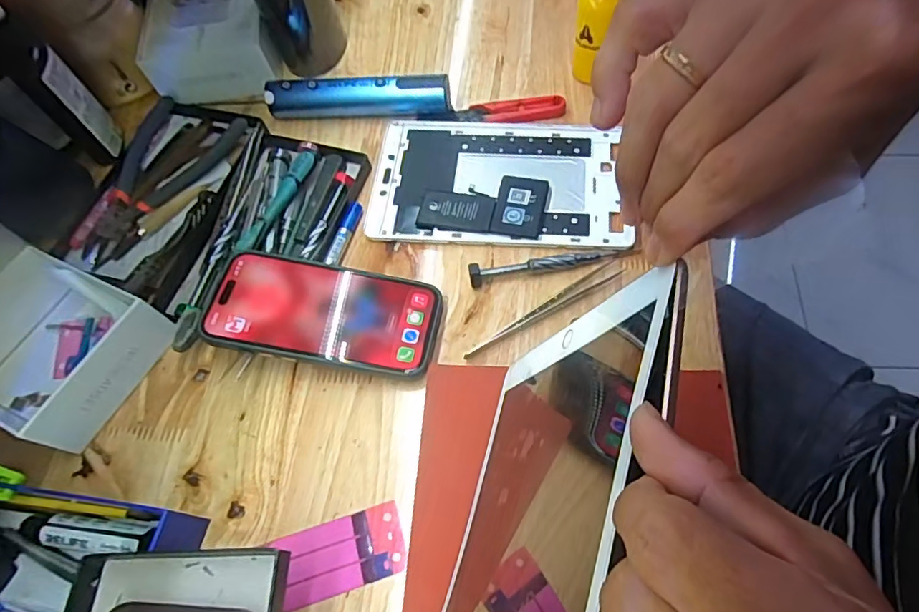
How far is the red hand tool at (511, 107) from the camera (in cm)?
45.5
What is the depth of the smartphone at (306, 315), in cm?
35.4
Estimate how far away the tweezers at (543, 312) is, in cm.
37.0
